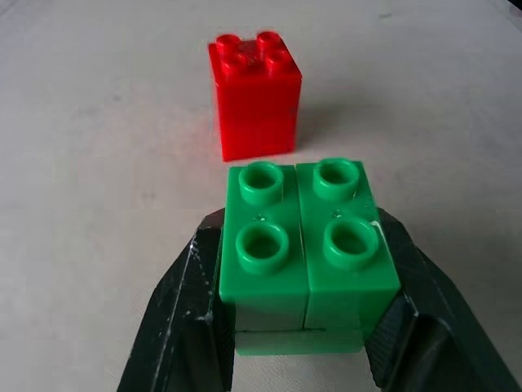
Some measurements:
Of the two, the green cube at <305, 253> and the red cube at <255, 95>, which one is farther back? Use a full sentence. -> Of the two, the green cube at <305, 253> and the red cube at <255, 95>, the farther is the red cube.
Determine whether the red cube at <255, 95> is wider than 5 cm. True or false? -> false
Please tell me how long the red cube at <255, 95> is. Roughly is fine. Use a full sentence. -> The actual length of the red cube at <255, 95> is close to 5 cm.
